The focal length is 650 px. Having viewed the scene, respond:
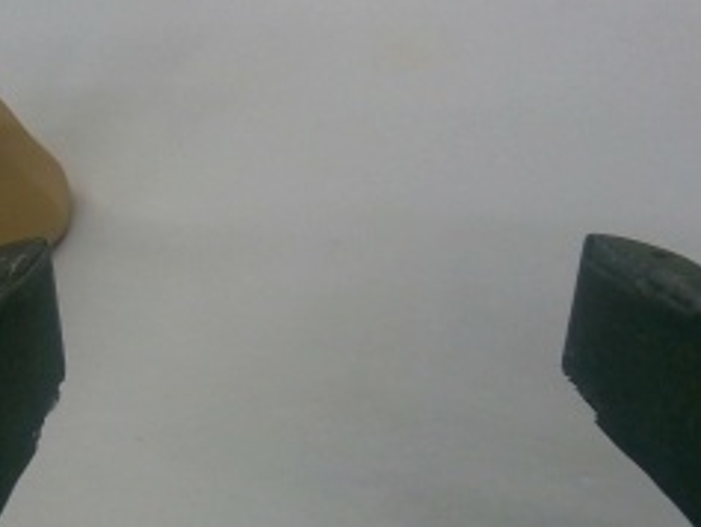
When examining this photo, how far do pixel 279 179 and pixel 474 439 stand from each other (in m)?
0.12

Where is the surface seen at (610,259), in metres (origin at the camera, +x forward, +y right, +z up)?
(0.094, 0.035, 0.001)

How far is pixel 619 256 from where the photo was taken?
0.305ft

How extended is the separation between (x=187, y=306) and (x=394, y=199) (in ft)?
0.24

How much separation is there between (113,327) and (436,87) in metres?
0.14

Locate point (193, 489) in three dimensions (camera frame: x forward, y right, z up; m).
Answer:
(0.160, -0.040, -0.058)

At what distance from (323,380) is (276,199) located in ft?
0.24

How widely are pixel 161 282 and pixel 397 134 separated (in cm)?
9.6

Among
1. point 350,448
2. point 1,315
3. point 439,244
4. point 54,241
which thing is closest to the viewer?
point 1,315

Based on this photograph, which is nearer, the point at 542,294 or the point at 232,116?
the point at 542,294

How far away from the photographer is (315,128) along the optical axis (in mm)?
240

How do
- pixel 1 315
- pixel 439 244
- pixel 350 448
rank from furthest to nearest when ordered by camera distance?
pixel 439 244 > pixel 350 448 > pixel 1 315

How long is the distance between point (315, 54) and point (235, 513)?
18.9 centimetres

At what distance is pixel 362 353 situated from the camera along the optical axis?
0.17m

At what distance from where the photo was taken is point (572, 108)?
0.22m

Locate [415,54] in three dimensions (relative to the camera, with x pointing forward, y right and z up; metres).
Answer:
(0.253, 0.024, 0.080)

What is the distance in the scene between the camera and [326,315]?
0.19 meters

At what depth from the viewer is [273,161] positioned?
0.23 meters

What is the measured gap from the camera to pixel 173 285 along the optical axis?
0.677 feet

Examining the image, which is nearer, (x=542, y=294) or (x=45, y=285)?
(x=45, y=285)

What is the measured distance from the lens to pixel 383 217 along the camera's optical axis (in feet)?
0.67

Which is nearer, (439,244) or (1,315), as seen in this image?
(1,315)

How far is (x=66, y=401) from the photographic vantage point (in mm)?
186
